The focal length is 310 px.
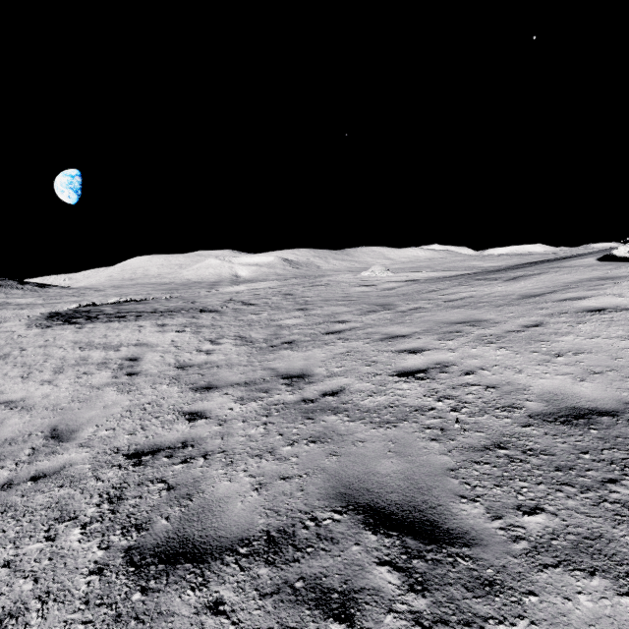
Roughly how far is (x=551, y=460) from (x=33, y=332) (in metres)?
19.2

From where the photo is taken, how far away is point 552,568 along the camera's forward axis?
1828 mm

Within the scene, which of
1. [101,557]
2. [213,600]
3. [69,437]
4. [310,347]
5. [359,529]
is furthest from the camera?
[310,347]

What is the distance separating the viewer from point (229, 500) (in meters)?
2.95

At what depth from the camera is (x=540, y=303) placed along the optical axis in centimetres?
745

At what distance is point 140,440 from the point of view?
15.6 feet

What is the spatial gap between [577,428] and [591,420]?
0.26 meters

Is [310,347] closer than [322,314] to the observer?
Yes

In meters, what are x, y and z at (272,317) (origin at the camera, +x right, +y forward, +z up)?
(-1.65, 12.43, -0.14)

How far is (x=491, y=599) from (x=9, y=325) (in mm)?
23985

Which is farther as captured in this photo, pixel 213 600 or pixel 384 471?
pixel 384 471

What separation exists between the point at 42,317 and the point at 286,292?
48.5 ft

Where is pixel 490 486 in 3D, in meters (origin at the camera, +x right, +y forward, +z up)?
(1.44, 2.57, -1.40)

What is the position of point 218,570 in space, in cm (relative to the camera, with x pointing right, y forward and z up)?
(-67, 221, -180)

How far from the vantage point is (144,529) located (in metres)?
2.78

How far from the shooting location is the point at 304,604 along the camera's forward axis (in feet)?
6.10

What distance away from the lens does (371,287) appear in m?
17.0

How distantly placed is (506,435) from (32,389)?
33.3 ft

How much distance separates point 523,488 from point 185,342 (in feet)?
32.2

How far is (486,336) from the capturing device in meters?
6.05

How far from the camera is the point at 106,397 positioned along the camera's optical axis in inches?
267

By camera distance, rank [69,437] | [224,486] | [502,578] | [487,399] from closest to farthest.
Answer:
1. [502,578]
2. [224,486]
3. [487,399]
4. [69,437]

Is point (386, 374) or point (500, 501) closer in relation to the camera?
point (500, 501)
